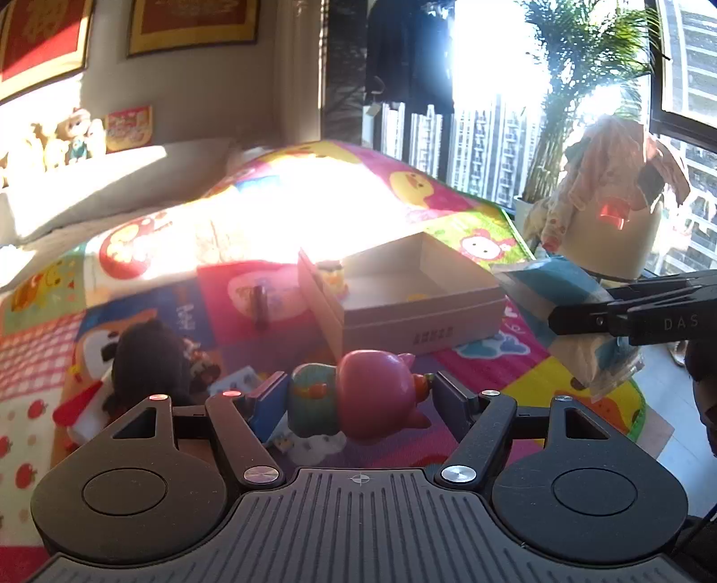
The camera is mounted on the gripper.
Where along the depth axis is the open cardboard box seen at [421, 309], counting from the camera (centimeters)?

31.3 cm

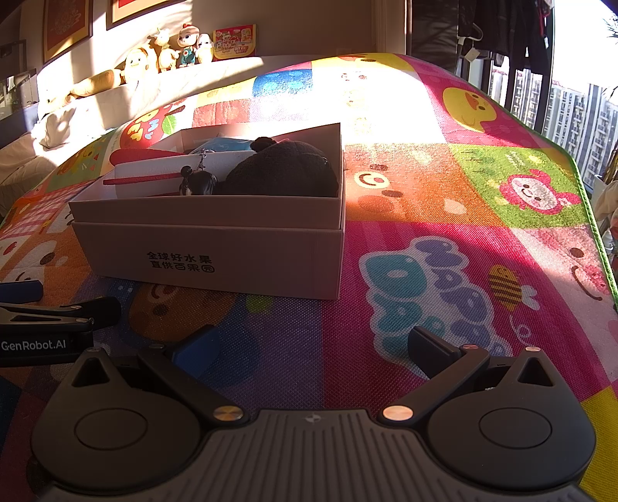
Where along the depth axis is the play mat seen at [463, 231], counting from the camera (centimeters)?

24.0 cm

